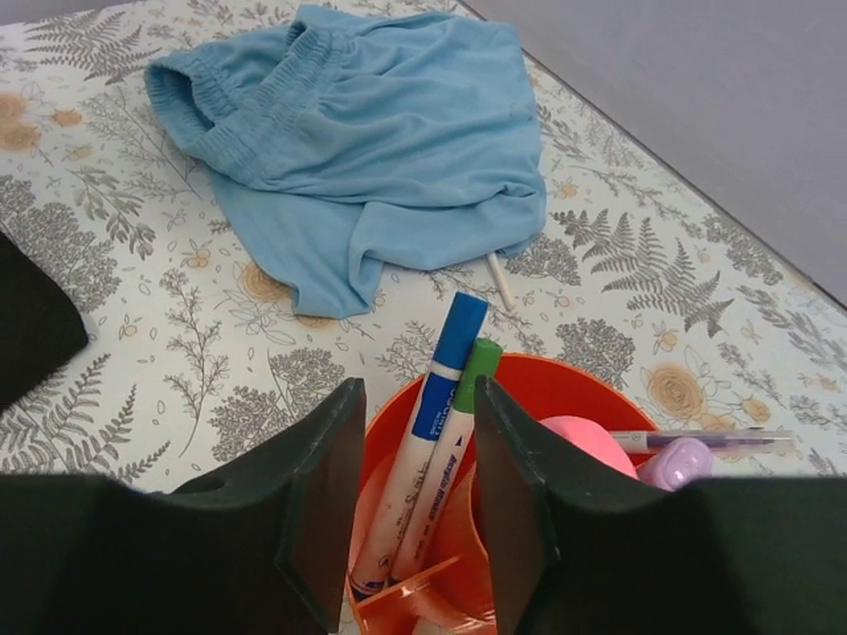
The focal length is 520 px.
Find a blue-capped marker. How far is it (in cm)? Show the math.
Position in the image: (466, 316)
Endpoints: (401, 442), (432, 454)
Apparent size = √((432 − 401)² + (454 − 442)²) = 33 px
Actual size ≈ 1.4 cm
Depth = focal length × actual size ÷ apparent size = 520 × 1.4 ÷ 33 = 22.1 cm
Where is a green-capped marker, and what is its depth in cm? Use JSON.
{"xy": [454, 439], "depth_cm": 21.8}
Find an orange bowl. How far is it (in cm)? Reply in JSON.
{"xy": [447, 594], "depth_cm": 23.4}
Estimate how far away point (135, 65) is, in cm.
46.3
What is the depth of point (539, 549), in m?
0.064
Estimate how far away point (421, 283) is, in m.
0.373
